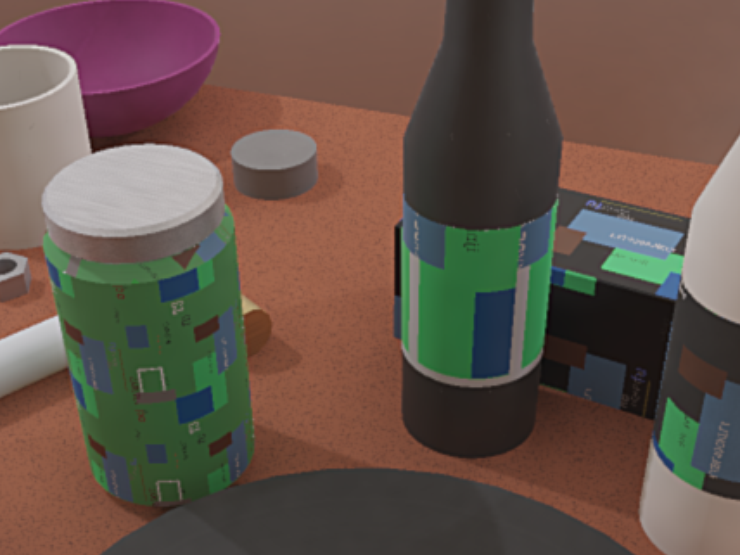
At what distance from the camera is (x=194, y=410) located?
0.45 metres

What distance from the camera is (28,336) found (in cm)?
54.2

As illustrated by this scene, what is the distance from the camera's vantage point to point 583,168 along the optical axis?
2.359ft

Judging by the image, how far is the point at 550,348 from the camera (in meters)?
0.53

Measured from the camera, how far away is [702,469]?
1.404 feet

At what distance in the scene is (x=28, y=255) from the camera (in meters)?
0.65

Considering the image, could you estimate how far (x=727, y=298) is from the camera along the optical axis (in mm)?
390

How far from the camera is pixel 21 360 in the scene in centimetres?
53.4
